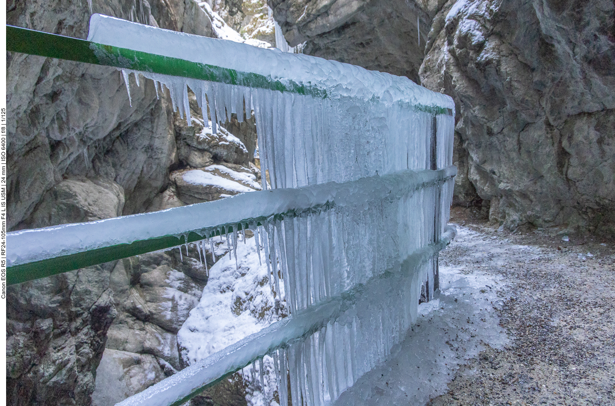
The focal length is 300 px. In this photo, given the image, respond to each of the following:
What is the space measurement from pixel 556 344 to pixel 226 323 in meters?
3.68

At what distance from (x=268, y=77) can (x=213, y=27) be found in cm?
1175

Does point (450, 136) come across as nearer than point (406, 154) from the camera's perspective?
No

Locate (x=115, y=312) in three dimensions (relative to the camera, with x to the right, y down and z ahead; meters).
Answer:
(-3.57, 2.04, 5.55)

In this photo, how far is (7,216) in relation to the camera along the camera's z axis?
178 inches

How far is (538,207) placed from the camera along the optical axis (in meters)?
5.47

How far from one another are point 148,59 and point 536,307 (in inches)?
129

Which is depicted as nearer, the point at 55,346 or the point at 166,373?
the point at 55,346

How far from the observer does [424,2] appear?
22.3ft

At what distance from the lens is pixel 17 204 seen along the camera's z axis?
445 centimetres

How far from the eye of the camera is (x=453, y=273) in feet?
11.5

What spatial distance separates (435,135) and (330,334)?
177cm

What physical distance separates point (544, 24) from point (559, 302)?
3702 mm

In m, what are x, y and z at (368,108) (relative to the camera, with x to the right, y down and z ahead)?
(0.34, -0.52, 1.64)

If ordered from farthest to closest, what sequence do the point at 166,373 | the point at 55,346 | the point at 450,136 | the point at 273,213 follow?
the point at 166,373 → the point at 55,346 → the point at 450,136 → the point at 273,213

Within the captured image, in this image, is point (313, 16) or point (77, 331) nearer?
point (77, 331)

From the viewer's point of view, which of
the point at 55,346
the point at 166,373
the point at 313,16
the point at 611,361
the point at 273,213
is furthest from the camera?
the point at 313,16

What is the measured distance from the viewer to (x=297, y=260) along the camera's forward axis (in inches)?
52.0

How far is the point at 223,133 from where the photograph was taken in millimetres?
9820

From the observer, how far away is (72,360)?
475 centimetres

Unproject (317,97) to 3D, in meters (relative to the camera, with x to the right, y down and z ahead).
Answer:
(0.05, -0.47, 1.34)

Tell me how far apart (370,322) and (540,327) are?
1556mm

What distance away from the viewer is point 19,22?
330 centimetres
